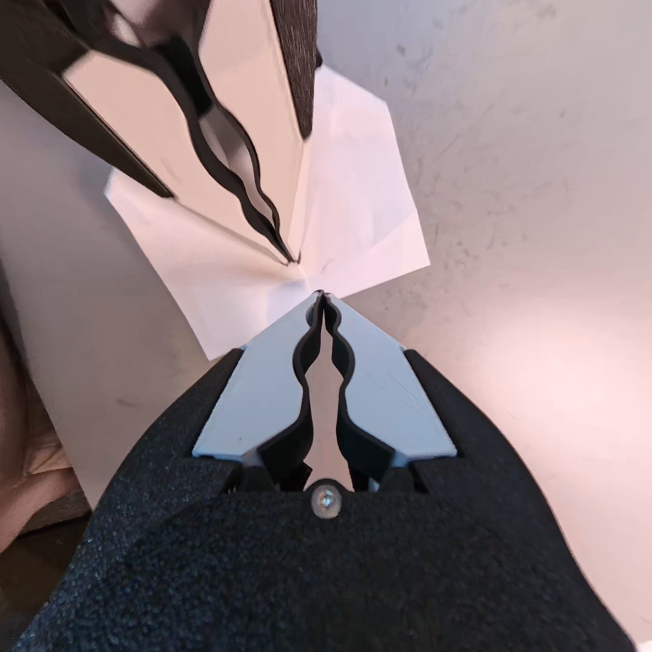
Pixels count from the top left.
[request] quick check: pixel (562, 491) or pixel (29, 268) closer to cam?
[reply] pixel (29, 268)
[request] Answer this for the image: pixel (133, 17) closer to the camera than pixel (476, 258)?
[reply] yes
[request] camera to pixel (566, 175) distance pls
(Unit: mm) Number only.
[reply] 157
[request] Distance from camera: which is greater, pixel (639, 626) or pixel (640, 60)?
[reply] pixel (639, 626)
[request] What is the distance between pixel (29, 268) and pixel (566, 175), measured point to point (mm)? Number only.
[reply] 318
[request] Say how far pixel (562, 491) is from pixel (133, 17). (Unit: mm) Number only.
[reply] 331
